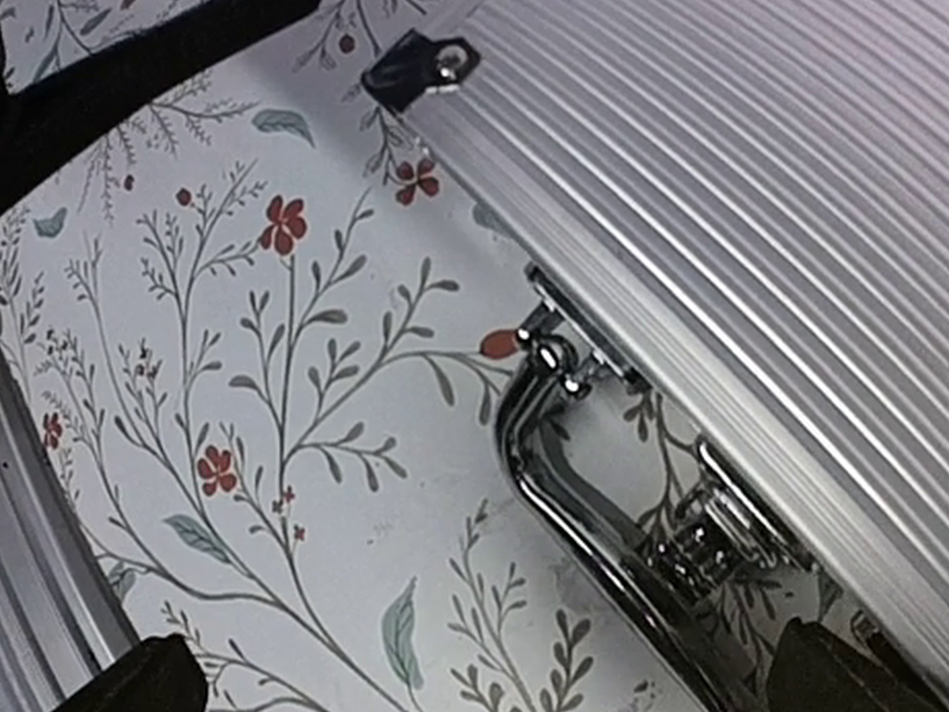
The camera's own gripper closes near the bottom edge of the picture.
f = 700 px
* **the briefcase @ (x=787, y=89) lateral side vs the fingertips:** right
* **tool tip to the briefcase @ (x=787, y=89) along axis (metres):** 0.039
